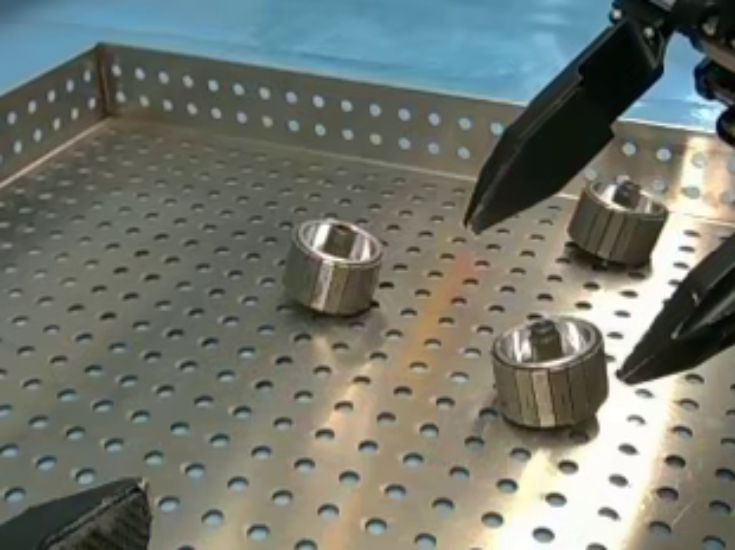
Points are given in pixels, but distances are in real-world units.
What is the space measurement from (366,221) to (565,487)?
17.0cm

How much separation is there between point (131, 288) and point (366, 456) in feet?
0.422

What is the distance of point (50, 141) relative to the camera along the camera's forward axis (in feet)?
1.499

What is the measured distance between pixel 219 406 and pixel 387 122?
0.191 metres

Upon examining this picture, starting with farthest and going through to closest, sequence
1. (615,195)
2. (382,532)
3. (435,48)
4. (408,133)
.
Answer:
(435,48) > (408,133) > (615,195) > (382,532)

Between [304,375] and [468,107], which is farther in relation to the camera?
[468,107]

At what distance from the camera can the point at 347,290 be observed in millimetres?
330

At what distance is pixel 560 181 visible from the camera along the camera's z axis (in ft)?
0.988

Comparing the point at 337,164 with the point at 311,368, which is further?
the point at 337,164

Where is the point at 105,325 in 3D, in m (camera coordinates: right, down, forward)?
(-0.093, 0.018, 0.333)

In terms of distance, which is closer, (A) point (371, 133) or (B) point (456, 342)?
(B) point (456, 342)

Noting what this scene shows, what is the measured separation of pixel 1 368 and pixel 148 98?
0.213m

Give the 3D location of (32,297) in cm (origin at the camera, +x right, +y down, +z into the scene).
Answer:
(-12.4, 0.9, 34.7)

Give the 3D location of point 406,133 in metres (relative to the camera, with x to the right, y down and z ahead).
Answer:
(0.018, -0.064, 0.438)

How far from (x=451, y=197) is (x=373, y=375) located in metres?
0.132

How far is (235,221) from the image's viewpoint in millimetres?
400

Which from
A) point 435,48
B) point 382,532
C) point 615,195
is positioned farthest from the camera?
point 435,48

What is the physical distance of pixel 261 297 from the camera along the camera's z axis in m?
0.348

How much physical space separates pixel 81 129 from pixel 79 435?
0.770ft

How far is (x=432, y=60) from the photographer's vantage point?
1.896 ft

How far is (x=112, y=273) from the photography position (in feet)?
1.191

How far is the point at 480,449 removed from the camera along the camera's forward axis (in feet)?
0.918

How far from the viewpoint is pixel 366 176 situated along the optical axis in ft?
1.439
